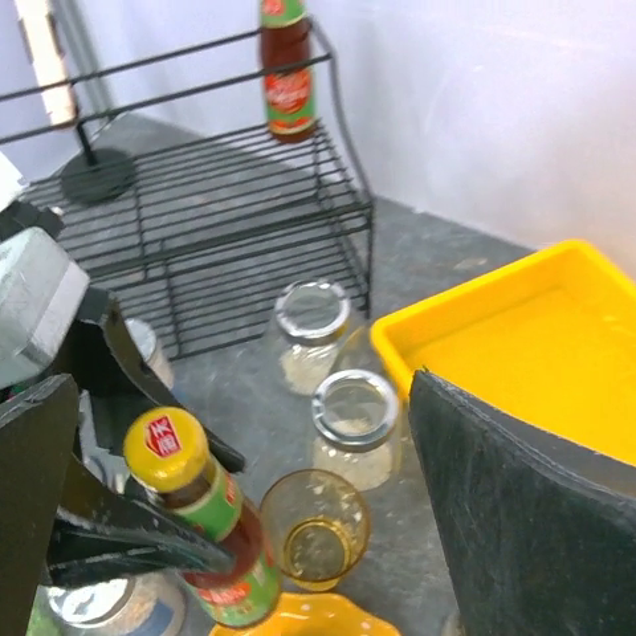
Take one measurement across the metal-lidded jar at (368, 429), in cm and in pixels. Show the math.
Real size ≈ 6.7 cm
Endpoints: (314, 429), (400, 429)
Size in pixels = 400 - 314 = 86 px
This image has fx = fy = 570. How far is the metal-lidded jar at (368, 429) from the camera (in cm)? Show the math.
Distance = focal length × real size / size in pixels = 570 × 6.7 / 86 = 44.4 cm
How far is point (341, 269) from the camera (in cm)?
68.0
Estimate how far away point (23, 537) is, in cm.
11.4
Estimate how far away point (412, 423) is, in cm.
14.8
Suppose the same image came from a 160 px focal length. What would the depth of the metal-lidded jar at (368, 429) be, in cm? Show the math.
Distance = focal length × real size / size in pixels = 160 × 6.7 / 86 = 12.5 cm
